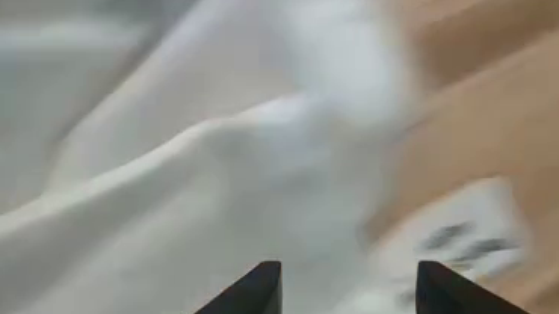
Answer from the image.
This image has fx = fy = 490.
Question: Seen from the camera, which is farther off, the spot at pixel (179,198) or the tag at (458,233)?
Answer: the tag at (458,233)

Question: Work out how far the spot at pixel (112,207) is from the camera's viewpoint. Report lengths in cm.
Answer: 13.2 cm

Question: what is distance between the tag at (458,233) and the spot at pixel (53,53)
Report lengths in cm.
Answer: 13.0 cm

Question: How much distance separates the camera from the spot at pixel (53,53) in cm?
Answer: 12.3 cm

